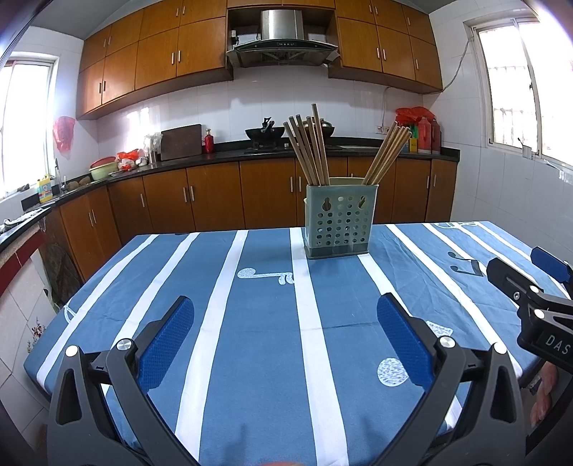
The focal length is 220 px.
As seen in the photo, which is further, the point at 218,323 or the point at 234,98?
the point at 234,98

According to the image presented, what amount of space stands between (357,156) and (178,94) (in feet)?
5.699

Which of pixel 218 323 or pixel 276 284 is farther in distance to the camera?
pixel 276 284

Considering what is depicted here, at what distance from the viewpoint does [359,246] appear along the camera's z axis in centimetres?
43.0

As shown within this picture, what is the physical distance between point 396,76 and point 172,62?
1.906m

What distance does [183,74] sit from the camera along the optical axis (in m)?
1.265

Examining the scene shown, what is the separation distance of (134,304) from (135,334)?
0.073 meters

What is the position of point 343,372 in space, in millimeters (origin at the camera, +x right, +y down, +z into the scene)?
(63, 151, 200)

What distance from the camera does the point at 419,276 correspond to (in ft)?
1.137

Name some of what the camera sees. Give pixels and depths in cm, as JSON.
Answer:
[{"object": "chopsticks", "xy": [308, 147], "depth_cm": 31.1}, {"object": "green perforated chopstick holder", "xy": [339, 229], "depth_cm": 40.9}]

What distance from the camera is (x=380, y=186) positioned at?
1.584 m

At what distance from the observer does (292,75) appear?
1.680 meters

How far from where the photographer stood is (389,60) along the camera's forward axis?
1333 millimetres

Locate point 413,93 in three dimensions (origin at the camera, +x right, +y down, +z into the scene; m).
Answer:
(1.419, -1.541, 1.780)

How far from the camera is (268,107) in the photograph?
1787mm

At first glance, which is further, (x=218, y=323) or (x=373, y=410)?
(x=218, y=323)

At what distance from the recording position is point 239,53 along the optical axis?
1.268 m

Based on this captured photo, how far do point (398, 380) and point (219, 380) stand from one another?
193 millimetres
